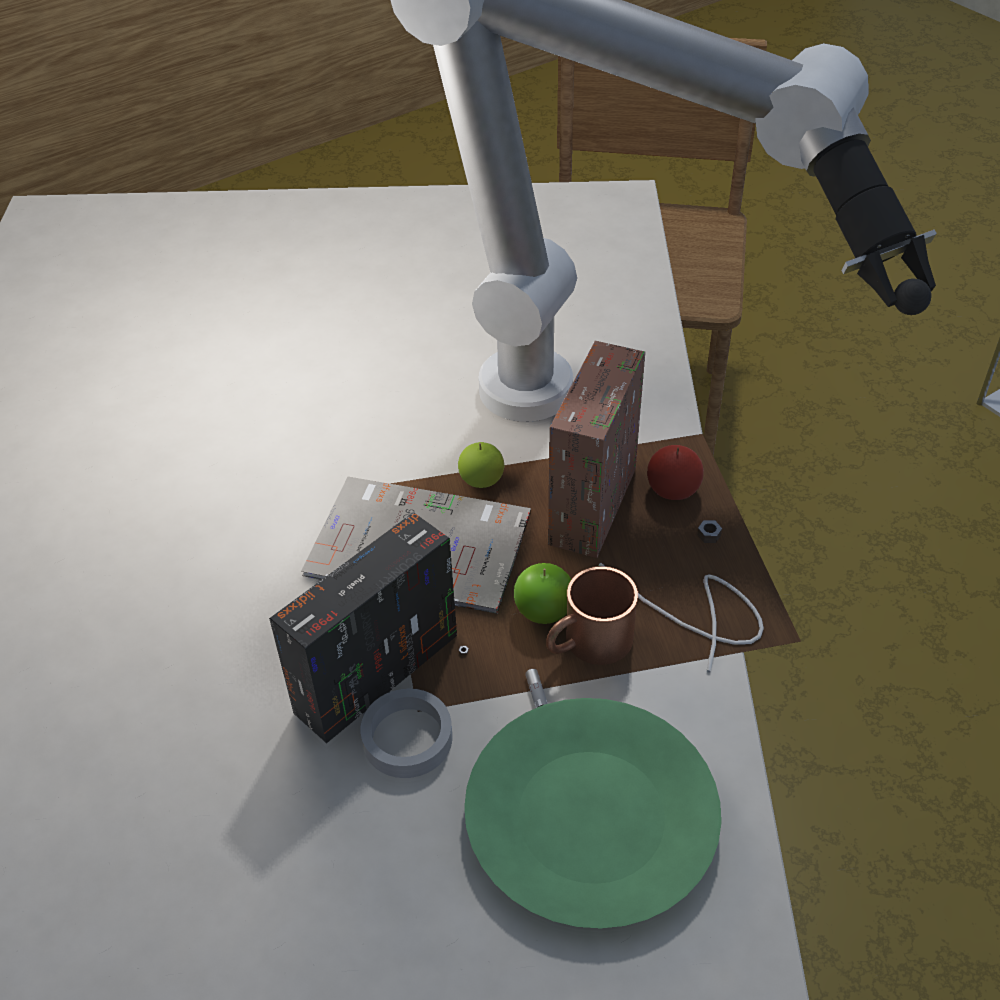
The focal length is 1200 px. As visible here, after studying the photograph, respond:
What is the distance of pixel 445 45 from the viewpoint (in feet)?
4.40

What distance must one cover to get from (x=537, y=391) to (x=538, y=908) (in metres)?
0.74

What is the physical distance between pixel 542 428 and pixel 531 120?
252.2 cm

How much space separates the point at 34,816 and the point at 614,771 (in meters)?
0.61

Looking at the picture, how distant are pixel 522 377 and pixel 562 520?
26.4 centimetres

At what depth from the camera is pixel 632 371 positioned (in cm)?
142.4

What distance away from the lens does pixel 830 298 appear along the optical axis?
126.57 inches

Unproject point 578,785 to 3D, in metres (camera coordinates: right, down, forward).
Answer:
(0.082, 0.300, 1.264)

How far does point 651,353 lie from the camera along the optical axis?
176.0cm

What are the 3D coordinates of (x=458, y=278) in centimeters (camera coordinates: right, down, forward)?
(-6.5, -34.9, 189.9)

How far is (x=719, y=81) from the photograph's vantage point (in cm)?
134.3

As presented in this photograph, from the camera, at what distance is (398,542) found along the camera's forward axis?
4.203ft

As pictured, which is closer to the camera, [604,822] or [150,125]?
[604,822]

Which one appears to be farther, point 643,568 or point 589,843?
point 643,568

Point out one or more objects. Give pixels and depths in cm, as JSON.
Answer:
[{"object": "nut", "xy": [709, 527], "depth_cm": 151.1}, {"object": "box", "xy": [367, 625], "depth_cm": 125.0}]

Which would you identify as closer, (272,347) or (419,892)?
(419,892)

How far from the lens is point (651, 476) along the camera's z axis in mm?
1527

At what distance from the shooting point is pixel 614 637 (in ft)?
4.40
